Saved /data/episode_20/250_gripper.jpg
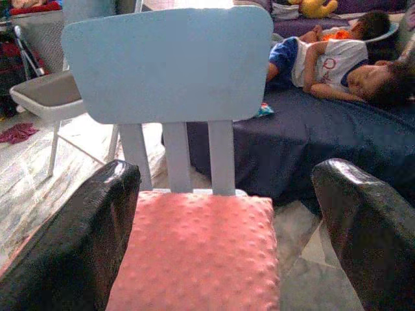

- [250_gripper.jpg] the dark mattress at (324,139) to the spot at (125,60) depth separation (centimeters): 33.0
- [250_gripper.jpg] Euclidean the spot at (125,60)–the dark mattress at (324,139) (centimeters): 59.8
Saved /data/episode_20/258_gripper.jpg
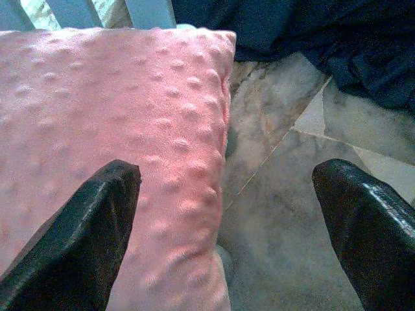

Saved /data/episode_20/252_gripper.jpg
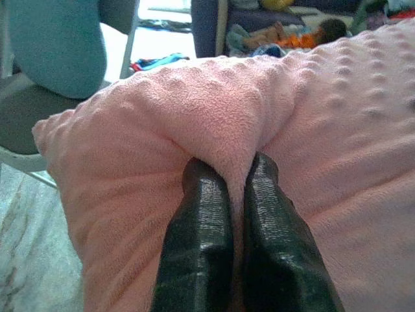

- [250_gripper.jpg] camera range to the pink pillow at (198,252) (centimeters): 35.1
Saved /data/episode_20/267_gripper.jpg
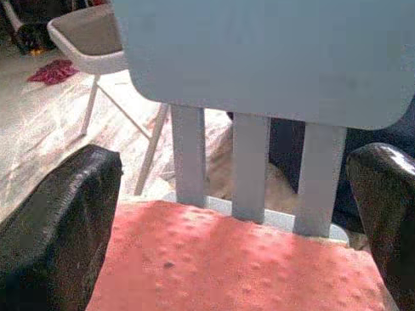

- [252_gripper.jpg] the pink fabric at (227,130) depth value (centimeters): 8.5
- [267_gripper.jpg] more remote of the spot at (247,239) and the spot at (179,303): spot at (247,239)
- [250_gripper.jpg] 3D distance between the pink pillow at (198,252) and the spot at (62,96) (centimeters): 68.1
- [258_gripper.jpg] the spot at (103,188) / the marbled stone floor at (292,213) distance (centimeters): 45.5
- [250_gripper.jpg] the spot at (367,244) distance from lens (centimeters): 7.0
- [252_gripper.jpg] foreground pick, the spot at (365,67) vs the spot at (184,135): spot at (184,135)
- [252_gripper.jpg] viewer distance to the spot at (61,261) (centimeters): 78.2
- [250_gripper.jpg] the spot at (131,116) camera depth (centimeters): 48.6
